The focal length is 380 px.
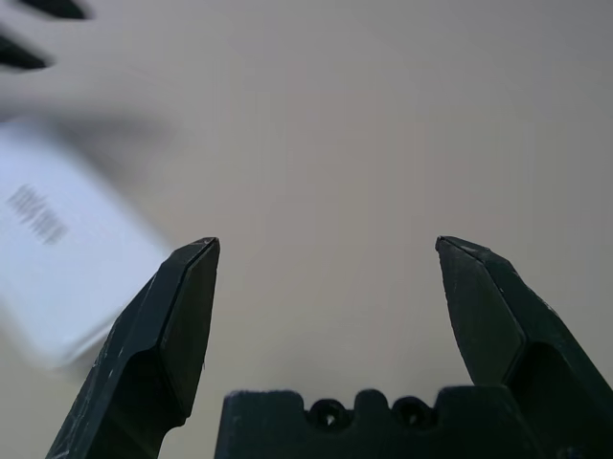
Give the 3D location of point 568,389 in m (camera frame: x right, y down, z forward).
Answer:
(0.050, 0.030, 0.069)

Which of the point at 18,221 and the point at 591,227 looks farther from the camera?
the point at 591,227

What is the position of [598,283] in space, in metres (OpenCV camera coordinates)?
(0.224, 0.041, 0.278)

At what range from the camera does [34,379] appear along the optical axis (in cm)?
20.7

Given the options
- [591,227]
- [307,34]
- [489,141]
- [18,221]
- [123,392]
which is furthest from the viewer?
[307,34]

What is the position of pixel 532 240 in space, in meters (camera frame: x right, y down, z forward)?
(0.185, 0.009, 0.297)

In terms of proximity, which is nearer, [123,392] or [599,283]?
[123,392]

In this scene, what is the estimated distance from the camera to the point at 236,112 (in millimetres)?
356

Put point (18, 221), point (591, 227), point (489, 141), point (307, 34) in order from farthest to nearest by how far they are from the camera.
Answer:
1. point (307, 34)
2. point (489, 141)
3. point (591, 227)
4. point (18, 221)

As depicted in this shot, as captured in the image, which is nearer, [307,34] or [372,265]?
[372,265]

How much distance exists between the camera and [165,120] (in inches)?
13.35

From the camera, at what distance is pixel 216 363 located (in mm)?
221

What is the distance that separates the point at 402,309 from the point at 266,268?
0.317 ft

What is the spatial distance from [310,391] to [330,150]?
8.10 inches

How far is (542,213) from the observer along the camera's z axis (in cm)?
31.5

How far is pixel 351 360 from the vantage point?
0.229m

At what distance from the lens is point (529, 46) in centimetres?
49.5

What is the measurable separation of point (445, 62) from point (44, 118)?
1.410 ft

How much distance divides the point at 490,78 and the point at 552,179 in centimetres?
16.0

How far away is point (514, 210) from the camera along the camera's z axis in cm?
31.5

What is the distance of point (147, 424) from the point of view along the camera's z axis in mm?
78

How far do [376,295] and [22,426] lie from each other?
0.703ft

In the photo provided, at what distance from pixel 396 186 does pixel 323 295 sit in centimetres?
12.2
